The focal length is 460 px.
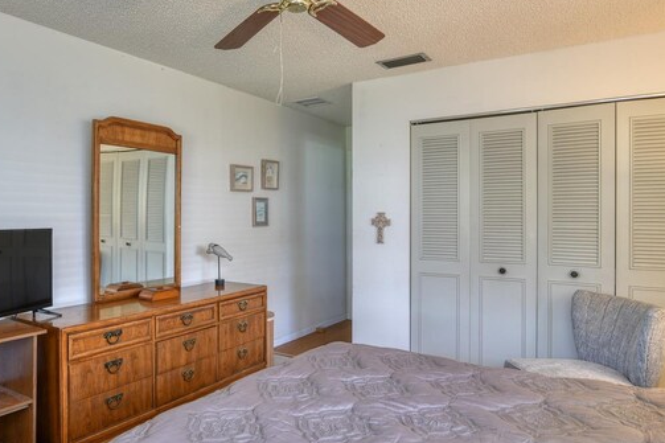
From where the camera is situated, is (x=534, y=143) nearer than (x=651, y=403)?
No

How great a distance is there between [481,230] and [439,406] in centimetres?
208

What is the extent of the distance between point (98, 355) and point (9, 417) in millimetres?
514

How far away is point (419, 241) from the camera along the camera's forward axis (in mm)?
3761

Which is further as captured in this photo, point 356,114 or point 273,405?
point 356,114

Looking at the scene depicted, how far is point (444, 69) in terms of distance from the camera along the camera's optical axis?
3.65 metres

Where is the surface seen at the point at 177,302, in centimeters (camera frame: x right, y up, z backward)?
(-102, -53, -294)

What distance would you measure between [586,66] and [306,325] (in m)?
3.59

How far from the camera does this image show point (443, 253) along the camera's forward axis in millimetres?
3676

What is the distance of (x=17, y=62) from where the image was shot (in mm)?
2525

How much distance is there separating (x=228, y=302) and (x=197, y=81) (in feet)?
6.11

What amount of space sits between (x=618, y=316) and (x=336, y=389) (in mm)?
1910

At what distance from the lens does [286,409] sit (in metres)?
1.61

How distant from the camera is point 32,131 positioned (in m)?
2.59

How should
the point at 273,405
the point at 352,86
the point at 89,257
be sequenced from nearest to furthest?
the point at 273,405 < the point at 89,257 < the point at 352,86

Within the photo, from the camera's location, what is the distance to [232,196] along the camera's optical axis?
13.5 ft

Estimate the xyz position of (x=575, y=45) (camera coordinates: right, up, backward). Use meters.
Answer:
(1.63, 1.19, -3.22)

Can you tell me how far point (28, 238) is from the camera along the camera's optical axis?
2297mm

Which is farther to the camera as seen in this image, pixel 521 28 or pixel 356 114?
pixel 356 114

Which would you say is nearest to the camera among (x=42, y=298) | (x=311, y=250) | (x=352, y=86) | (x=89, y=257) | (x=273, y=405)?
(x=273, y=405)

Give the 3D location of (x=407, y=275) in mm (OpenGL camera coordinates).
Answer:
(608, -444, -3804)

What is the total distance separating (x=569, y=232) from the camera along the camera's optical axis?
10.8 ft

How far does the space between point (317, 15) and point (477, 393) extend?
1.68m
